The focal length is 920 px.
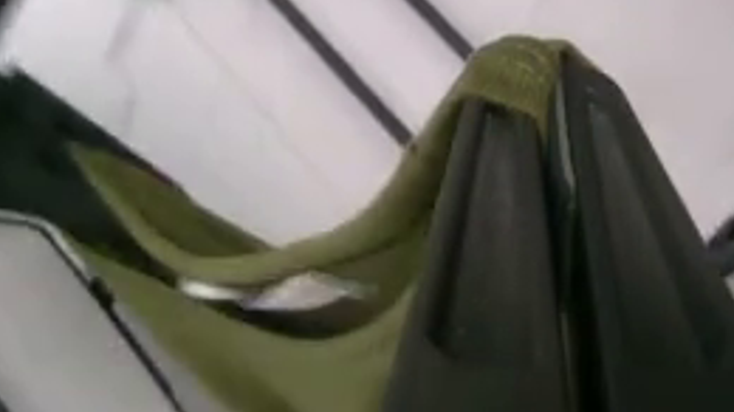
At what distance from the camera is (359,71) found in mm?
1137

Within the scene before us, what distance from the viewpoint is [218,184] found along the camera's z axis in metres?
1.059

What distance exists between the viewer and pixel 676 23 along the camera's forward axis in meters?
1.215

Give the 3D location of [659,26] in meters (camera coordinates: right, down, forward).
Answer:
(0.404, -0.247, 1.210)

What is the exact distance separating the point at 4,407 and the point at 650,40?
2.923 feet

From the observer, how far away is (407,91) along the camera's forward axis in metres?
1.131

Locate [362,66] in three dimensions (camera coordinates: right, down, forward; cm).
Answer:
(-0.3, -17.6, 113.9)

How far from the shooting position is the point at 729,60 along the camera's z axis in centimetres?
120.0

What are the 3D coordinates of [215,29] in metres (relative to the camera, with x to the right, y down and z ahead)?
(-0.184, -0.221, 1.141)

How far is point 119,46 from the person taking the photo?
1117 mm

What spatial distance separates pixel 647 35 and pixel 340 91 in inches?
17.03

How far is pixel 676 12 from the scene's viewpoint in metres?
1.225

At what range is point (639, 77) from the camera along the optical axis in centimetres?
117.1

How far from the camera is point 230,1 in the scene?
45.64 inches
